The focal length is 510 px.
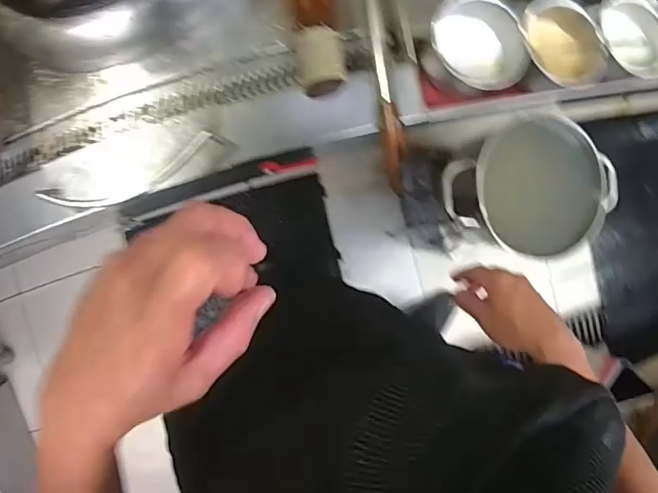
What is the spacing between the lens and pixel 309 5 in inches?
23.78

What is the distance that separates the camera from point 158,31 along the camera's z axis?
691 millimetres

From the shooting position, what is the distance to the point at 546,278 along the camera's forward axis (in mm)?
1544

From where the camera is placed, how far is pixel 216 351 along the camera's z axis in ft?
0.833

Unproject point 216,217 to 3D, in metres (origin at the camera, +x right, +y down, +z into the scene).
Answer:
(-0.059, -0.015, 0.258)

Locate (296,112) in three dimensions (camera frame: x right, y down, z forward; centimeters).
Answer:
(-4.8, -17.0, 64.3)

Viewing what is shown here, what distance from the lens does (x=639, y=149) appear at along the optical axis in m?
1.515

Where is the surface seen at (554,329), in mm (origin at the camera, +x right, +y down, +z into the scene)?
(219, 84, 463)

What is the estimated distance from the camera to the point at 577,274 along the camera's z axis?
1.512m

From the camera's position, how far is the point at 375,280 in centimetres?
148.0

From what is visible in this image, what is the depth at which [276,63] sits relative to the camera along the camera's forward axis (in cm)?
68.6

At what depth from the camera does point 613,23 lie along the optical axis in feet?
1.847
